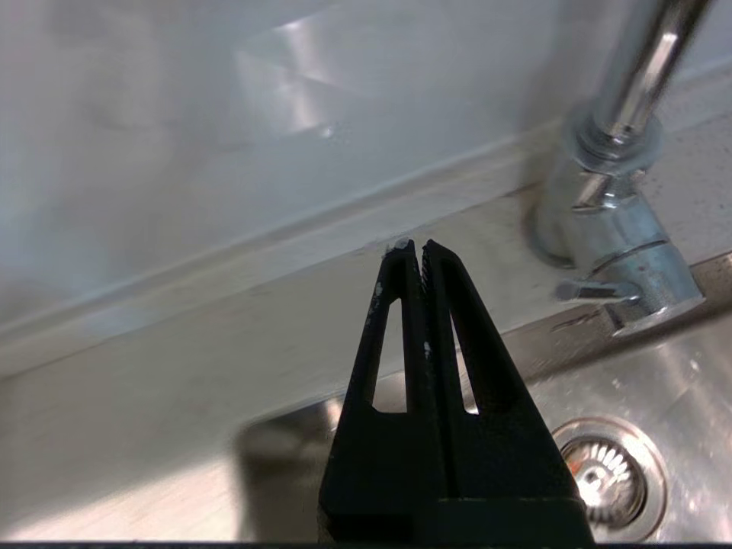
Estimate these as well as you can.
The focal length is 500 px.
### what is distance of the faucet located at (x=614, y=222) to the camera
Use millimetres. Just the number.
258

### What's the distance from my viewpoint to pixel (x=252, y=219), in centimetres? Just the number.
30.5

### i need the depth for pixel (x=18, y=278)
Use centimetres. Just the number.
28.0

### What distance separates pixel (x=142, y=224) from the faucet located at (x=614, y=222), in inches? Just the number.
10.0

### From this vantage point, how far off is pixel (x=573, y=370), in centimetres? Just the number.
51.5

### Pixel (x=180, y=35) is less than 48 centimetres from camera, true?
Yep

